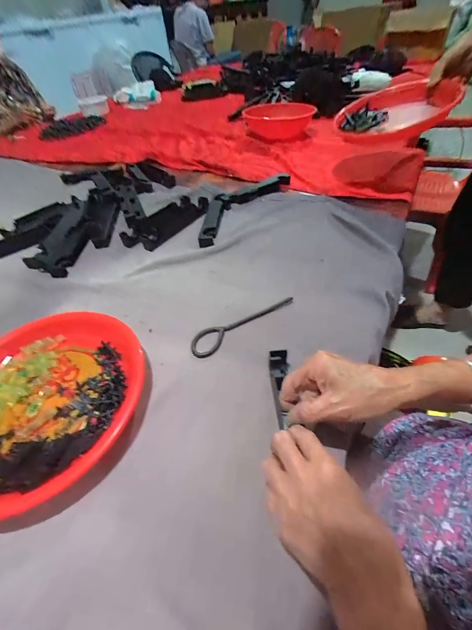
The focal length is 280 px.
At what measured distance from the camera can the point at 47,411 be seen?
1.151ft

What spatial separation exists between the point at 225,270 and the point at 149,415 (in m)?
0.291

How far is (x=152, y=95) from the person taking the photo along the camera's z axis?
1565 mm

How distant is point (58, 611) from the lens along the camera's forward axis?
9.35 inches

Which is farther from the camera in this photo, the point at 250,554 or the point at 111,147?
the point at 111,147

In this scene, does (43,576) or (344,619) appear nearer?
(344,619)

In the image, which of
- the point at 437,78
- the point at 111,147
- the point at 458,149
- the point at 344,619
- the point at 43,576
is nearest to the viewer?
the point at 344,619

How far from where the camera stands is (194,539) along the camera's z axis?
0.269m

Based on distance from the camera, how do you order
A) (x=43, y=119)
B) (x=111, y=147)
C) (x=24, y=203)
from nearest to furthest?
(x=24, y=203), (x=111, y=147), (x=43, y=119)

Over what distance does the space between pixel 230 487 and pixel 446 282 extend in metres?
0.943

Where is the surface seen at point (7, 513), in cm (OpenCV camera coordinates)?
(-21.6, 18.7, 26.7)

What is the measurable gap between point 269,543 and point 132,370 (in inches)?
9.76

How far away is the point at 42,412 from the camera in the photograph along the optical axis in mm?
351

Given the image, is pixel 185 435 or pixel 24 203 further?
pixel 24 203

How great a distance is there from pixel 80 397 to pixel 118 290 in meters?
0.205

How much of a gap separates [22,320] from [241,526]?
1.538 feet

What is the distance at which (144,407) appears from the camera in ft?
1.137

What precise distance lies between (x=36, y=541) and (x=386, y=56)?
2.851 metres

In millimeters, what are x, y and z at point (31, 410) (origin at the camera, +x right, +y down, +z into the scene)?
(-257, 119, 355)

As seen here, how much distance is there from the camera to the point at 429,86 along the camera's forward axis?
2.120 ft

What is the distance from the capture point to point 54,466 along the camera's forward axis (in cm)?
30.1

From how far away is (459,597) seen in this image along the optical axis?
0.197m

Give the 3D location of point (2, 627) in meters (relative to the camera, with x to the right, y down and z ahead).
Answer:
(-0.192, 0.257, 0.233)
